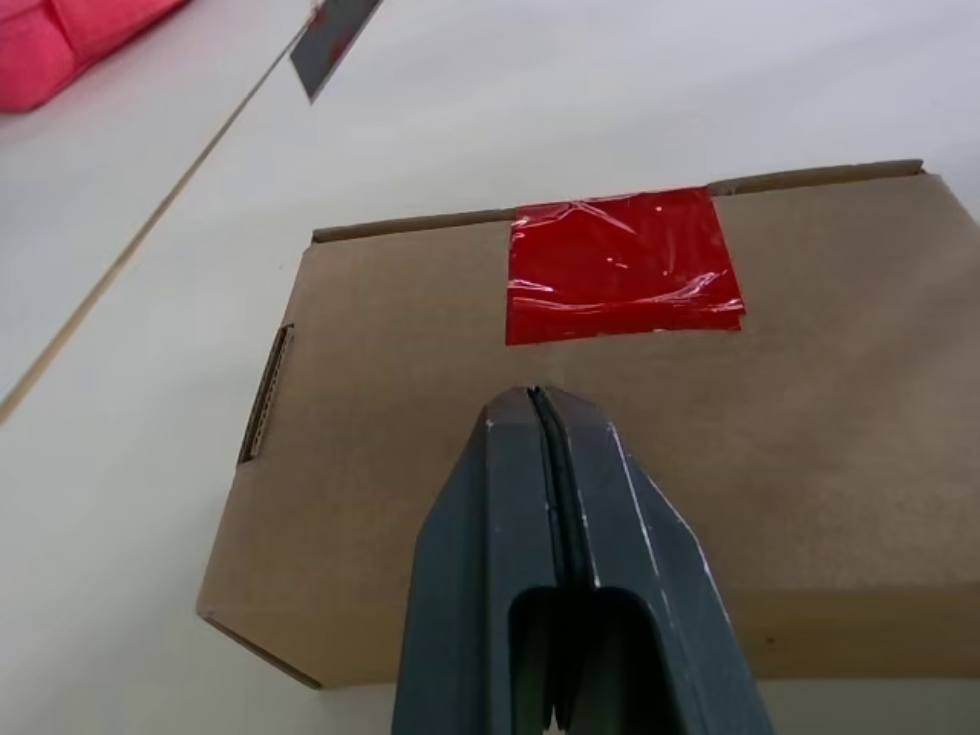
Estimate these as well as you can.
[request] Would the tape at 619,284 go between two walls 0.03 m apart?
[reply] Nope.
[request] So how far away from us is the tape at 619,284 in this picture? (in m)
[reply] 0.12 m.
